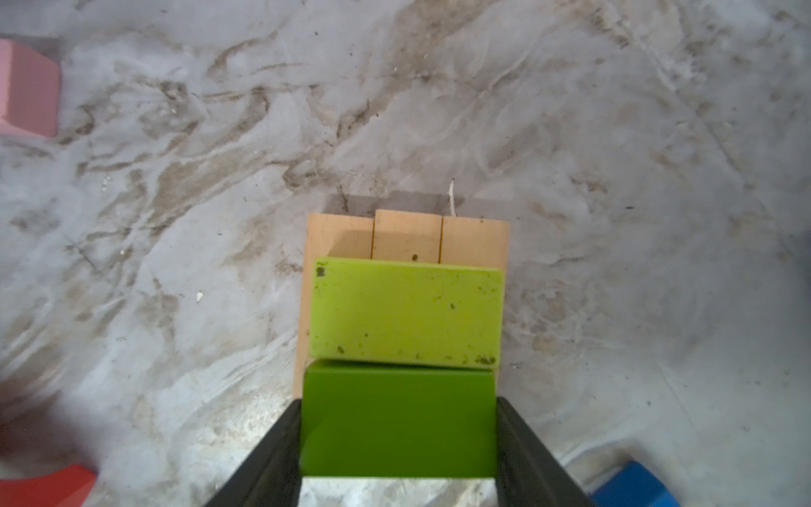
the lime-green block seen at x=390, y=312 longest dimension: 0.06 m
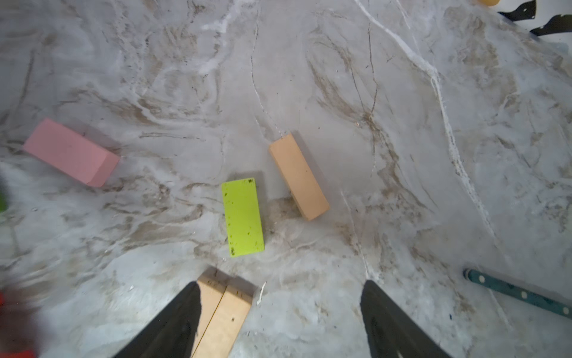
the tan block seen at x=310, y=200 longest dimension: 0.07 m
